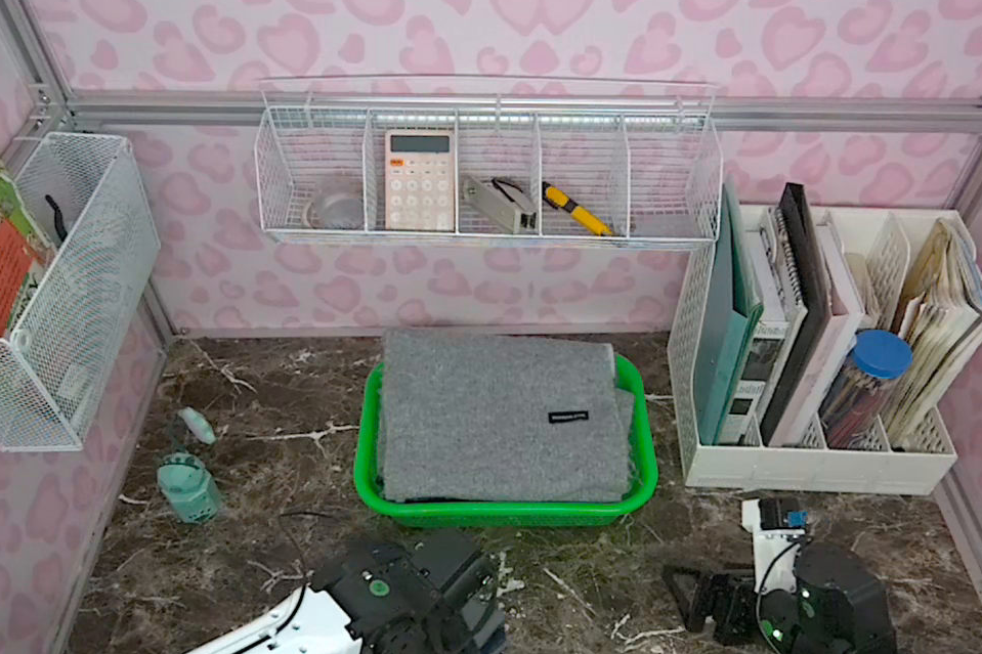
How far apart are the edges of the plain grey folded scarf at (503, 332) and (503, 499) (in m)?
0.228
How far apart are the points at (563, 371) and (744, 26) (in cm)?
46.6
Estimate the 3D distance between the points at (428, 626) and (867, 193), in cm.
87.4
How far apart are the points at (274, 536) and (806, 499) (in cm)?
71.0
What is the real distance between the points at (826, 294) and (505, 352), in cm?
39.2
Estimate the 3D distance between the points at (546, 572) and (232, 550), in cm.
40.5
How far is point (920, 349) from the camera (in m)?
0.933
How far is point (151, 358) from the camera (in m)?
1.245
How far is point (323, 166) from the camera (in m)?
1.015
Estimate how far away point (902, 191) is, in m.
1.088
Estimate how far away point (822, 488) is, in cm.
103.7
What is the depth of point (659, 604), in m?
0.936
